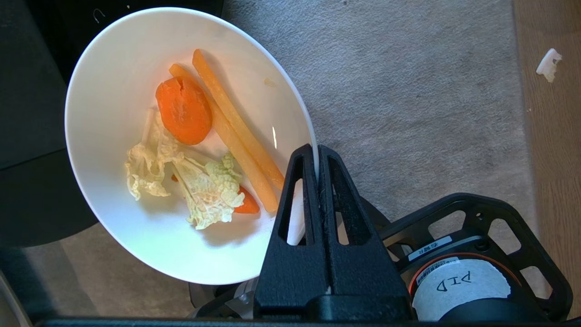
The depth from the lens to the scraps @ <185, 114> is 15.1cm.
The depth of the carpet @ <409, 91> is 70.1cm.
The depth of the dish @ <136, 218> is 15.5cm.
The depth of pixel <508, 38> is 63.7cm.
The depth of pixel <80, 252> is 103.4cm.
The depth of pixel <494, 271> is 23.0cm.
